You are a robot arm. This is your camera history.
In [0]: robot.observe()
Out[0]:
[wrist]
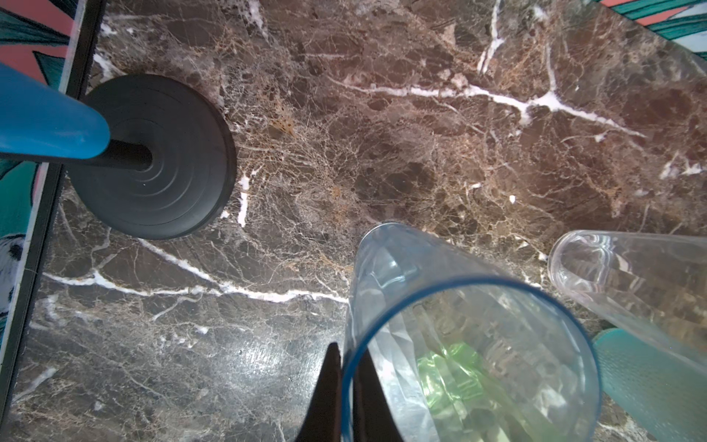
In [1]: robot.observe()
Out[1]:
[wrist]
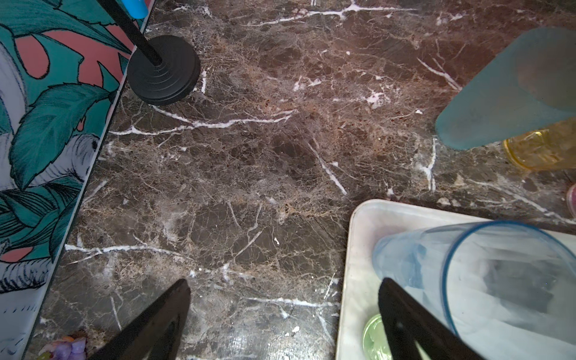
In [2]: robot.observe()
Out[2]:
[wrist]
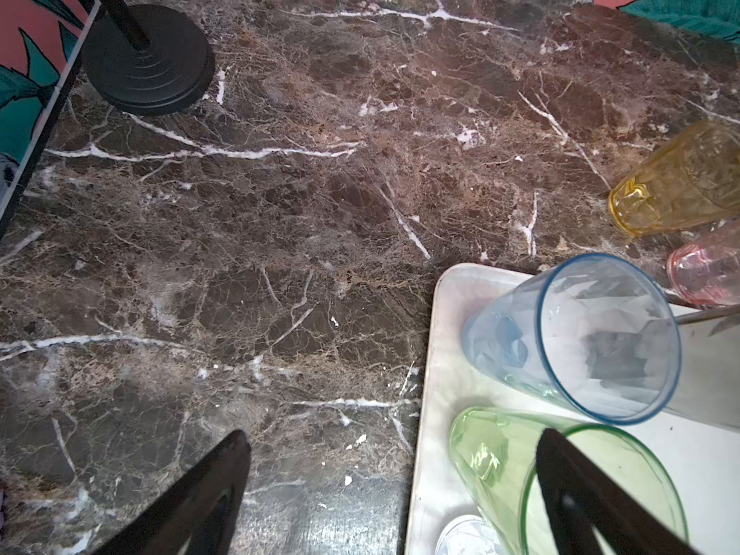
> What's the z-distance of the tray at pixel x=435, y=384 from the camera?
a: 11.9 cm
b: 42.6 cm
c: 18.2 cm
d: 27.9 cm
d
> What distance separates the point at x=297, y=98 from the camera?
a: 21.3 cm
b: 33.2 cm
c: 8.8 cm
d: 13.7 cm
b
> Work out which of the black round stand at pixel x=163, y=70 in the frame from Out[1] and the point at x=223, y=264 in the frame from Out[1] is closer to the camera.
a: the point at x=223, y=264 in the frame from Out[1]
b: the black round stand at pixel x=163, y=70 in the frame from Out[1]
a
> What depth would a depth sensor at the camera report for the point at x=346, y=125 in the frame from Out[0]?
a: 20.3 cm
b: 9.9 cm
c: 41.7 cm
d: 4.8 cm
a
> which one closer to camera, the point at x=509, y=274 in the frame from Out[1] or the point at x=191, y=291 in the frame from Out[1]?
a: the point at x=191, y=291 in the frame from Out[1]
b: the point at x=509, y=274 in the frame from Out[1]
b
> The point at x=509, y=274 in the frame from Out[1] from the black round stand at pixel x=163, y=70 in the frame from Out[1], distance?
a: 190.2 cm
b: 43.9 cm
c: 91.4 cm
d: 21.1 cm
b
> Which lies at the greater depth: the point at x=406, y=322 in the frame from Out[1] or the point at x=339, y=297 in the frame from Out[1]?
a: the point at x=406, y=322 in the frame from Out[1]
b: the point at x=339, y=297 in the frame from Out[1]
b
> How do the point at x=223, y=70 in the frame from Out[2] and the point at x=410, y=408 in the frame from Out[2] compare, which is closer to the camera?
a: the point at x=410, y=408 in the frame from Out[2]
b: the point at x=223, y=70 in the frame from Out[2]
a
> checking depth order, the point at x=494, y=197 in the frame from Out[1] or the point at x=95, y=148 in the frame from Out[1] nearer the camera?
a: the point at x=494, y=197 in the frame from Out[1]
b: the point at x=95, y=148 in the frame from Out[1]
a
